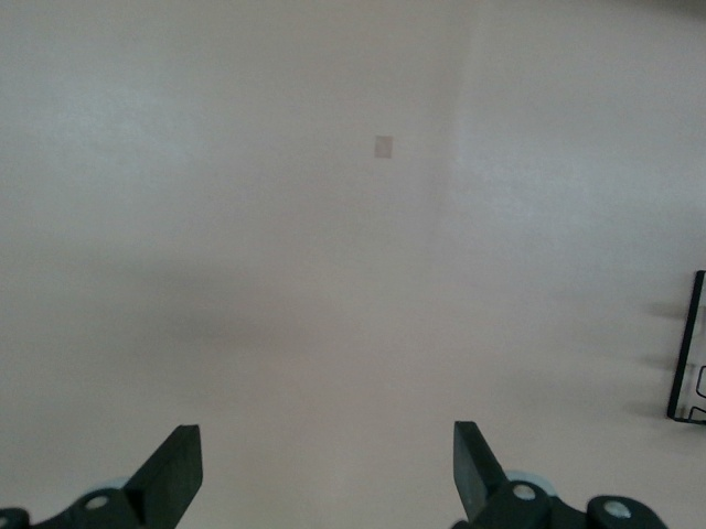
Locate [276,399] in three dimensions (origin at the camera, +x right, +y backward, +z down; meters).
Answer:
(-0.118, -0.630, 0.192)

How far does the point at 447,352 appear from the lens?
62.2cm

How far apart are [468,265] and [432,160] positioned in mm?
155

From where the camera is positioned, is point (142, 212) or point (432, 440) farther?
point (432, 440)

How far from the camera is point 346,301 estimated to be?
0.613 m

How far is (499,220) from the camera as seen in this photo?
0.600 m

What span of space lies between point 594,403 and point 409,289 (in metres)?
0.327

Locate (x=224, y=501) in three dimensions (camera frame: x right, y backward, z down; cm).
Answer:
(-20.2, -64.9, 35.6)

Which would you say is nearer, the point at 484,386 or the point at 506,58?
the point at 506,58

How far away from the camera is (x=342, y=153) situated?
58.9cm

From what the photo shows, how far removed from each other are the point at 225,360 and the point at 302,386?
119 millimetres

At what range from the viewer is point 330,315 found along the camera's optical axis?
61.5 cm

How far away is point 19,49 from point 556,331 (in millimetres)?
839

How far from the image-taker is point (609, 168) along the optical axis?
1.941 ft

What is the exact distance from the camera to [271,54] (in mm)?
573

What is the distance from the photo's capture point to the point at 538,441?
0.638 meters
